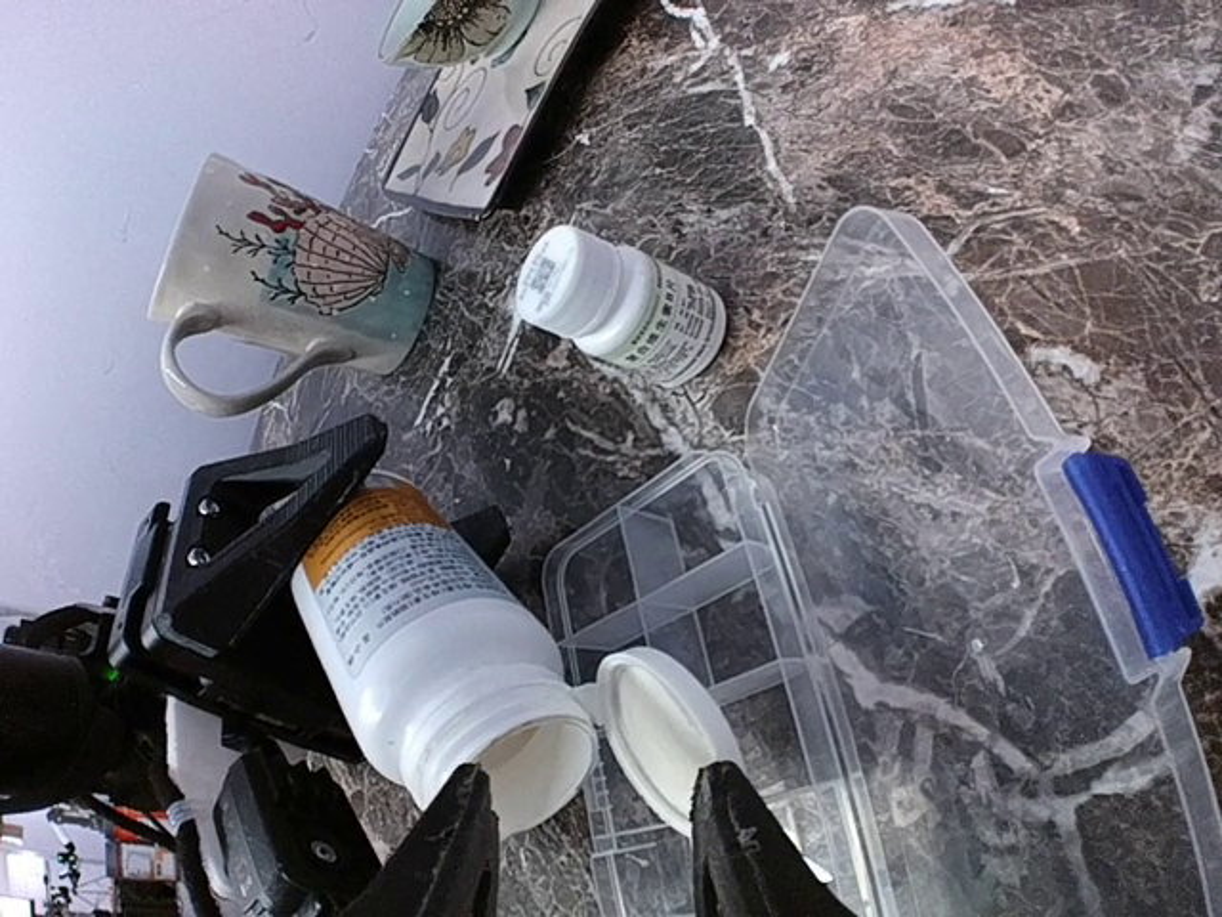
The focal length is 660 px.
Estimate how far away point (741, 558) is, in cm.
14.9
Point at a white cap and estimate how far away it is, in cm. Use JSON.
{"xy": [569, 276], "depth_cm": 14.2}
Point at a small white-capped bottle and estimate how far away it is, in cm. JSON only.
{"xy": [625, 306], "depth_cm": 15.1}
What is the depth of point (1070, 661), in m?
0.089
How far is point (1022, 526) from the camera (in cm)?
10.2
